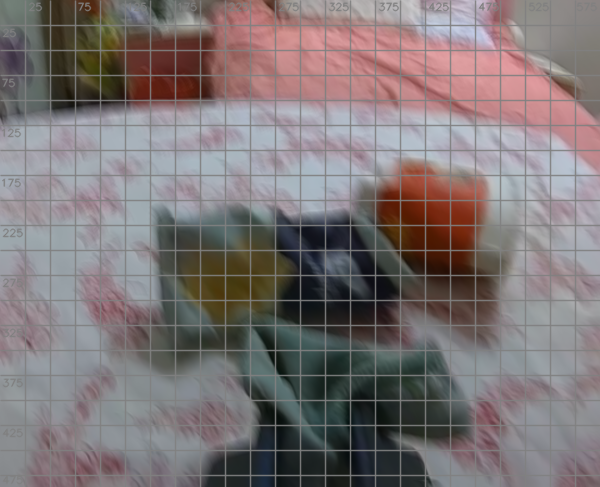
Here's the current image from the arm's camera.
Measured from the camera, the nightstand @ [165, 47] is one hundred seventy-seven centimetres away.
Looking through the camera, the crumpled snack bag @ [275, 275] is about seventeen centimetres away.
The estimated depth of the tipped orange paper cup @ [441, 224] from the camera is twenty-one centimetres.
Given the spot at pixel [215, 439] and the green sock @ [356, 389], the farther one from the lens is the spot at pixel [215, 439].
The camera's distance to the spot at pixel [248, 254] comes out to seventeen centimetres.
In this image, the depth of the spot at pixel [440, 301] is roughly twenty-one centimetres.
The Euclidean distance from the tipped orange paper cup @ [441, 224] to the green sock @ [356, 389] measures twelve centimetres.
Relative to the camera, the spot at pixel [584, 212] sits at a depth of thirty-one centimetres.
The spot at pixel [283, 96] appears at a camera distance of one hundred ten centimetres.
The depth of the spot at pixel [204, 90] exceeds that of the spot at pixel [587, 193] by one hundred forty centimetres.
